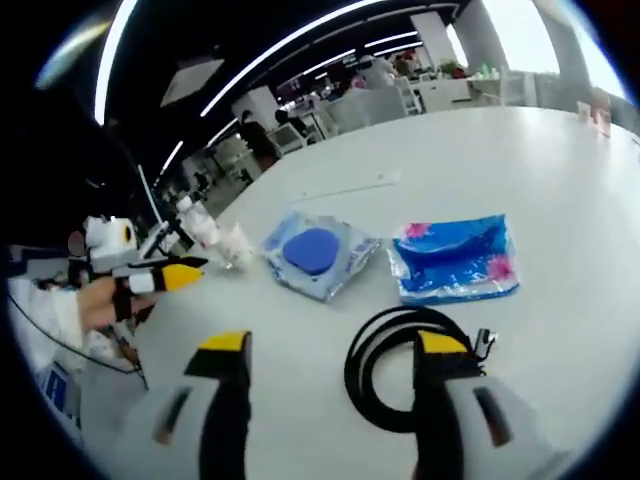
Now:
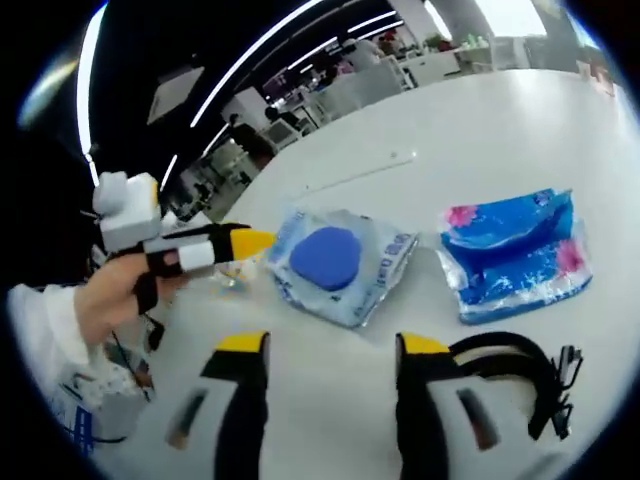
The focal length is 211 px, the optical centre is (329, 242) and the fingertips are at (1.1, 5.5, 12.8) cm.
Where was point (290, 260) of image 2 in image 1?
[283, 250]
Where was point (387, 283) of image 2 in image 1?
[351, 270]
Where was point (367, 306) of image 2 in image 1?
[335, 285]
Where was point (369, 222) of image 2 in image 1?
[348, 228]
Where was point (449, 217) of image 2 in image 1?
[407, 230]
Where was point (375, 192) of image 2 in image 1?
[359, 205]
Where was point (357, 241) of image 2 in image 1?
[337, 240]
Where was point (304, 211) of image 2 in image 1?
[300, 213]
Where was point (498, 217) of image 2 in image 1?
[445, 233]
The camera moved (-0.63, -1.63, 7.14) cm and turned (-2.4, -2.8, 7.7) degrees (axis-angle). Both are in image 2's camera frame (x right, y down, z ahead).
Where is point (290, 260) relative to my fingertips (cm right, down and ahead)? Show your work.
Match in image 1: (283, 250)
Lens distortion: small
Without the rotation = (283, 250) rotated by (2.4, 2.8, -7.7) degrees = (295, 246)
Disparity in y = 246 - 260 = -14 px
Pixels from centre = 246 - 242 = 4 px
Depth = (focal length * move down - pixels from centre * move ahead) / disparity = (211 * (-1.63) - 4 * 7.14) / (-14) = (-343.93 - 28.56) / (-14) = -372.49 / (-14) = 26.6 cm
Right of the camera = (x - centre x) * depth / focal length = (290 - 329) * 26.6 / 211 = -4.9 cm
Down from the camera = (y - centre y) * depth / focal length = (260 - 242) * 26.6 / 211 = 2.3 cm
Offset = (right, down, depth) - fingertips = (-4.9, 2.3, 26.6) - (1.1, 5.5, 12.8) = (-6.0, -3.2, 13.8) cm
Between the fingers? no
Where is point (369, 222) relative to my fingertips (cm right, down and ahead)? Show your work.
Match in image 1: (348, 228)
Lens distortion: too large to triangulate
Depth: about 23.0 cm
Right of the camera = (x - centre x) * depth / focal length = (369 - 329) * 23.0 / 211 = 4.4 cm
Down from the camera = (y - centre y) * depth / focal length = (222 - 242) * 23.0 / 211 = -2.2 cm
Offset = (right, down, depth) - fingertips = (4.4, -2.2, 23.0) - (1.1, 5.5, 12.8) = (3.3, -7.7, 10.2) cm
Between the fingers? no
